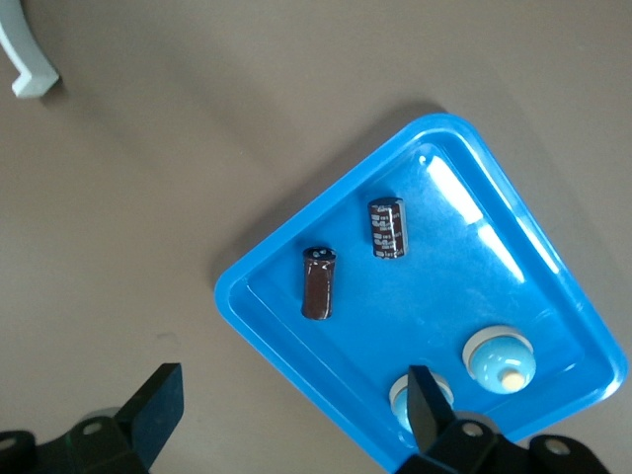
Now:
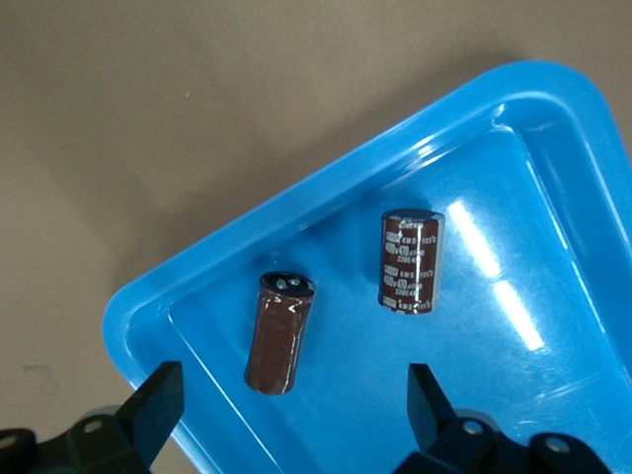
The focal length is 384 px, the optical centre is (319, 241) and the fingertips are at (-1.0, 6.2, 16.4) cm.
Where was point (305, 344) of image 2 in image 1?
[335, 287]
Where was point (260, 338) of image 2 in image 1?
[309, 287]
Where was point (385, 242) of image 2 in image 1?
[371, 220]
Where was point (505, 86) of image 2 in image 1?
[422, 128]
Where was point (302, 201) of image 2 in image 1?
[320, 207]
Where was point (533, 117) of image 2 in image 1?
[443, 139]
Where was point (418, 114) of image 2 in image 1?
[377, 150]
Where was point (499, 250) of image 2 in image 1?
[440, 213]
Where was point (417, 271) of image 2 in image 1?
[392, 233]
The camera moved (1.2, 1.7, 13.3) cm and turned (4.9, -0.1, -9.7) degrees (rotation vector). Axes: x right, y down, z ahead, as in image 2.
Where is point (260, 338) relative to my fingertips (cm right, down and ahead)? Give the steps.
Match in image 1: (309, 287)
Lens distortion: small
Corrected for the turn = (309, 287) rotated by (-4.9, 0.1, 9.7) degrees = (299, 318)
Disparity in x = 299 - 260 = 39 px
Pixels from centre = 299 - 319 = -20 px
Depth = (focal length · move right - pixels from centre · move ahead) / disparity = (384 · 1.2 - (-20) · 13.3) / 39 = (460.8 - (-266)) / 39 = 726.8 / 39 = 18.6 cm
Right of the camera = (x - centre x) · depth / focal length = (260 - 319) · 18.6 / 384 = -2.9 cm
Down from the camera = (y - centre y) · depth / focal length = (338 - 241) · 18.6 / 384 = 4.7 cm
From the fingertips = (right, down, depth) - fingertips = (-2.9, 4.7, 18.6) - (-1.0, 6.2, 16.4) = (-1.9, -1.5, 2.2) cm
If I closed now, would that point be between the fingertips? no
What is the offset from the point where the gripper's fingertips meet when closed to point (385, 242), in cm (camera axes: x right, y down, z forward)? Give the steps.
Match in image 1: (371, 220)
Lens distortion: small
Corrected for the turn = (371, 220) rotated by (-4.9, 0.1, 9.7) degrees = (372, 262)
Disparity in y = 262 - 242 = 20 px
Pixels from centre = 262 - 241 = 21 px
Depth = (focal length · move down - pixels from centre · move ahead) / disparity = (384 · 1.7 - 21 · 13.3) / 20 = (652.8 - 279.3) / 20 = 373.5 / 20 = 18.7 cm
Right of the camera = (x - centre x) · depth / focal length = (385 - 319) · 18.7 / 384 = 3.2 cm
Down from the camera = (y - centre y) · depth / focal length = (242 - 241) · 18.7 / 384 = 0.0 cm
From the fingertips = (right, down, depth) - fingertips = (3.2, 0.0, 18.7) - (-1.0, 6.2, 16.4) = (4.2, -6.2, 2.3) cm
If I closed now, would that point be between the fingertips? no
